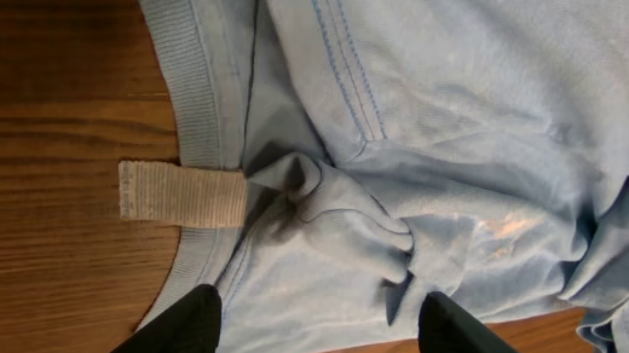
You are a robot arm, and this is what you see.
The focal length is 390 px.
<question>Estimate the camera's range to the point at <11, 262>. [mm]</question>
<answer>158 millimeters</answer>
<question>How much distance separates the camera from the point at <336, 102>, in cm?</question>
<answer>15.2 centimeters</answer>
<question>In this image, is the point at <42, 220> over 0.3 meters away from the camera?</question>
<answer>no</answer>
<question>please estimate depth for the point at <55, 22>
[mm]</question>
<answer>118 millimeters</answer>
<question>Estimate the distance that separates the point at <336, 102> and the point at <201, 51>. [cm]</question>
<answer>5.3 centimeters</answer>
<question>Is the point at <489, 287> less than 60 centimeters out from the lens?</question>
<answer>yes</answer>
